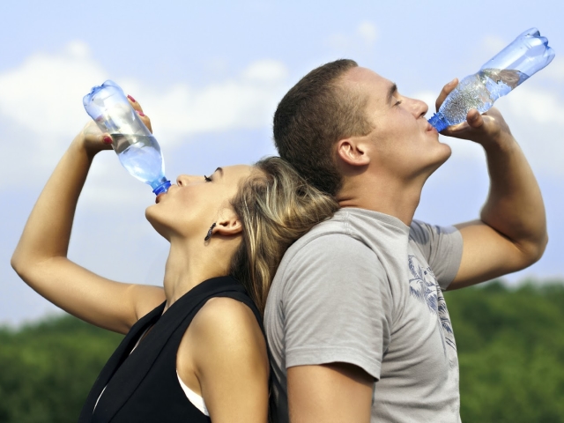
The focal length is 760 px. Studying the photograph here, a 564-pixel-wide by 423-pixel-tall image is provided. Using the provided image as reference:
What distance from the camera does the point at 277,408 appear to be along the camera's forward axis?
2.83 m

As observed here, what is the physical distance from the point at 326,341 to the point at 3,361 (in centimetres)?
846

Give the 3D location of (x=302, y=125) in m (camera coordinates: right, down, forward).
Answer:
(0.09, -0.36, 3.18)

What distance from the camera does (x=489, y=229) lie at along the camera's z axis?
3904 millimetres

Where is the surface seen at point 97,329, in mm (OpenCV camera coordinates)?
(-3191, 2033, 13148)

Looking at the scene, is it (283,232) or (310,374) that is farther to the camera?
(283,232)

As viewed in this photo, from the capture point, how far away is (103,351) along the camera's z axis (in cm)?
1009

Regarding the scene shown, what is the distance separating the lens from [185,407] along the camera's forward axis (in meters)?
2.66

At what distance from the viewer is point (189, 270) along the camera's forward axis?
3041 mm

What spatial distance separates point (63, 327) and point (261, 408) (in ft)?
36.6

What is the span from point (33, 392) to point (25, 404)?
0.17 meters

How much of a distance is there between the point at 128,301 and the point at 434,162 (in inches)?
62.0

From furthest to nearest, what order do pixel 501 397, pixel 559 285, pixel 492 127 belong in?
pixel 559 285, pixel 501 397, pixel 492 127

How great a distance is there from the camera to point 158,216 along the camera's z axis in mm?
3092

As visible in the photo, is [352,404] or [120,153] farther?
[120,153]

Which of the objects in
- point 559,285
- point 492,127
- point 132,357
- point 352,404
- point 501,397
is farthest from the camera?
point 559,285

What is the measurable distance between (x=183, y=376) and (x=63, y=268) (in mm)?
1257

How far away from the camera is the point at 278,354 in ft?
8.92

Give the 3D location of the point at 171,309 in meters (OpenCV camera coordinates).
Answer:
(-0.42, 0.38, 2.91)

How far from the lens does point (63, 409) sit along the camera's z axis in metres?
9.58

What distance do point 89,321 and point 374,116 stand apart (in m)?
1.69

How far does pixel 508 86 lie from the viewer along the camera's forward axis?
389 centimetres
